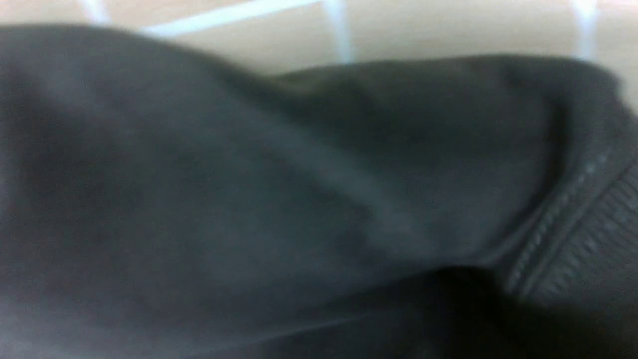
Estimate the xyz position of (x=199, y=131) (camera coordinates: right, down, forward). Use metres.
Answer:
(-0.029, -0.013, 0.103)

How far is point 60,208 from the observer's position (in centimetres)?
10.6

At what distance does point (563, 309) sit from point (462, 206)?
3.2 cm

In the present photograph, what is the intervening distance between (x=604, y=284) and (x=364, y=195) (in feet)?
0.193

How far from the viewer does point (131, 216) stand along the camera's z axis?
0.357ft

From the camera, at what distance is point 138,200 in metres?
0.108

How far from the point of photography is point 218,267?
11.3cm

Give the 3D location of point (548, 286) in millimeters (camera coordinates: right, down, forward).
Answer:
(52, 24, 108)

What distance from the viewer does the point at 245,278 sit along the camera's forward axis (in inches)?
4.47

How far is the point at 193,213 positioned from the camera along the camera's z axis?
109 mm

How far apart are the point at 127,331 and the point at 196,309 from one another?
1.8 cm

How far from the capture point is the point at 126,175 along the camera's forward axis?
106 millimetres

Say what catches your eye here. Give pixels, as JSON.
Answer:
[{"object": "ribbed collar band", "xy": [593, 240]}]

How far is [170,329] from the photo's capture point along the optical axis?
11.4cm

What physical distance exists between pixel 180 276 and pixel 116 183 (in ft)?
0.089
